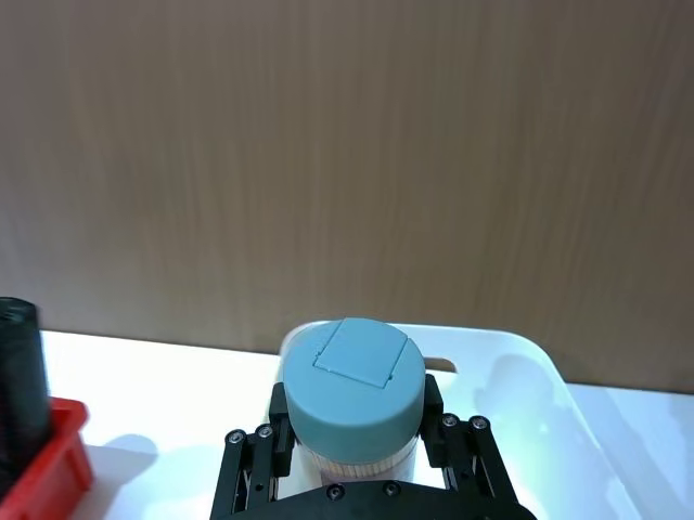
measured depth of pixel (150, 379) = 43.6 cm.
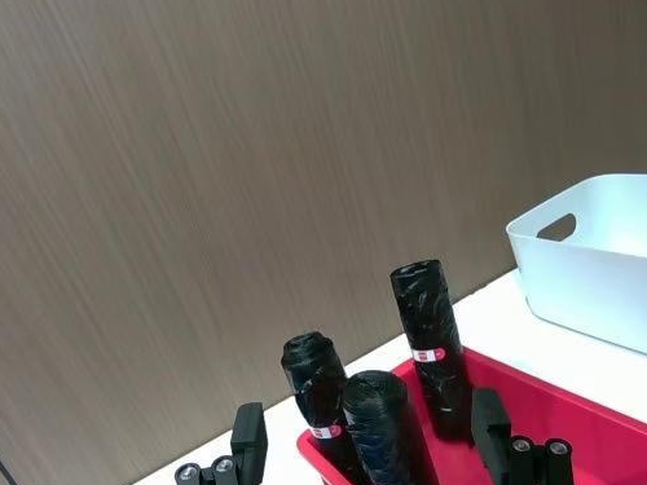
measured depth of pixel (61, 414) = 50.5 cm.
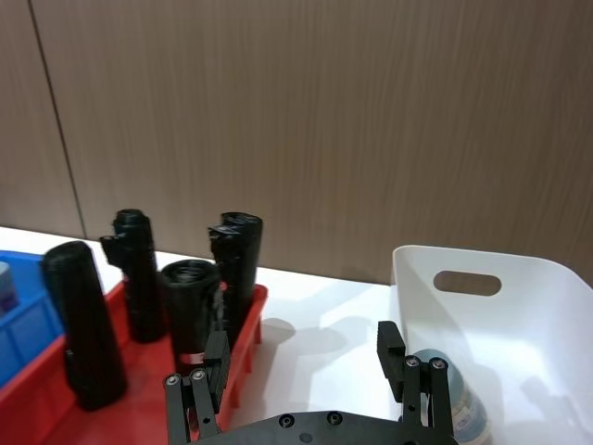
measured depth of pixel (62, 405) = 33.8 cm.
